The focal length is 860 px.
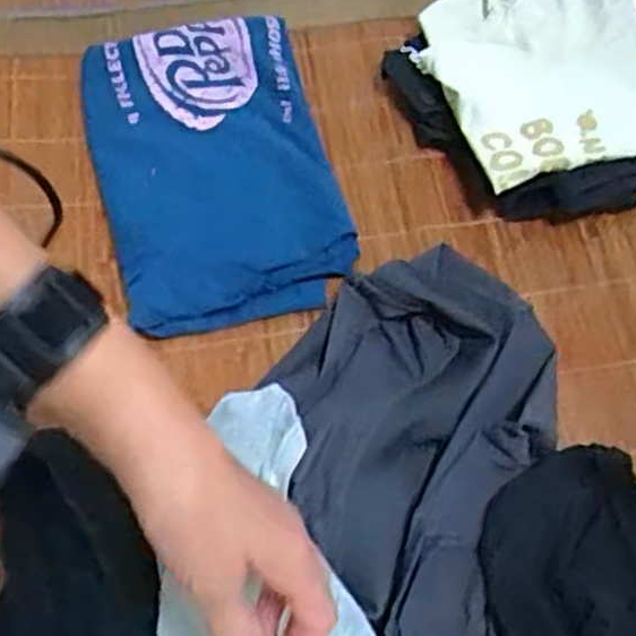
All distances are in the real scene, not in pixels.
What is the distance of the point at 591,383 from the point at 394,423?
0.165m

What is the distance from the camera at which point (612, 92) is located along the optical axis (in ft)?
2.230

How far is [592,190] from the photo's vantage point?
26.70 inches

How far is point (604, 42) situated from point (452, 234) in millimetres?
226

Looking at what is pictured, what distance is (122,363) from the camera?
1.172 ft

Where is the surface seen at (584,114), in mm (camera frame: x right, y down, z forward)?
(219, -167, 684)

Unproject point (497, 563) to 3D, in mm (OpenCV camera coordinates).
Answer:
(120, 163, 577)

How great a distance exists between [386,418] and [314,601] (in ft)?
0.757

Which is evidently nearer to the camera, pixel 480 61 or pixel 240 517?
pixel 240 517

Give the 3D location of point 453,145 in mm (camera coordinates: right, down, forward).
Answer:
(116, -148, 719)

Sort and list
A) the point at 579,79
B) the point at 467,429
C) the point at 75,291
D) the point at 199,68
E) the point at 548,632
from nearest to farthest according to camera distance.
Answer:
the point at 75,291
the point at 548,632
the point at 467,429
the point at 579,79
the point at 199,68

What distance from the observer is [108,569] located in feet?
1.809

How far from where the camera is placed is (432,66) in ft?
2.361

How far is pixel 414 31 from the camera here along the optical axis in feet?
2.520

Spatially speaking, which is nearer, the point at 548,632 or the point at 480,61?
the point at 548,632

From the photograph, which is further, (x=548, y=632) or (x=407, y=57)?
(x=407, y=57)

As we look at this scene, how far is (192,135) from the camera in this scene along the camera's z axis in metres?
0.729

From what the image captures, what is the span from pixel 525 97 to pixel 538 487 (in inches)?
12.44

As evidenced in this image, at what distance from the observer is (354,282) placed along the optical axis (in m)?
0.638

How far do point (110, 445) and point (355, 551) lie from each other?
254mm

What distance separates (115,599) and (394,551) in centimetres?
17.6

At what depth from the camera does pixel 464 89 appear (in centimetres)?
72.7

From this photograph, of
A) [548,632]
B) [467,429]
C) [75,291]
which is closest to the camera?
[75,291]
